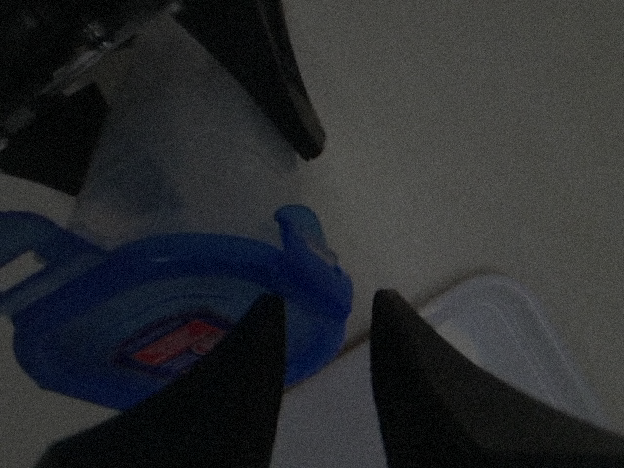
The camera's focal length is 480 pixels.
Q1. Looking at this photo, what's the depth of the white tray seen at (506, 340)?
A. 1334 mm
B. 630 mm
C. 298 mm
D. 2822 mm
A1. C

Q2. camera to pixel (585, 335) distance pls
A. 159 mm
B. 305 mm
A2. B

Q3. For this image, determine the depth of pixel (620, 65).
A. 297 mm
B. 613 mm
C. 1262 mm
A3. A

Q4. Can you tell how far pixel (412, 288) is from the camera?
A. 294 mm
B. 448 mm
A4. A

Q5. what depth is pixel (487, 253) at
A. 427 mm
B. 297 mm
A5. B

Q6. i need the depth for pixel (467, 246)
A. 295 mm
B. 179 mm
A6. A

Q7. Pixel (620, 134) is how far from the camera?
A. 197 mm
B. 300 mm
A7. B

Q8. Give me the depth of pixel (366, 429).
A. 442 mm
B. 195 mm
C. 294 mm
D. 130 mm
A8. C

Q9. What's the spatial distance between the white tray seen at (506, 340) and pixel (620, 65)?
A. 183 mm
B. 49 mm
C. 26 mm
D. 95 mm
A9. A

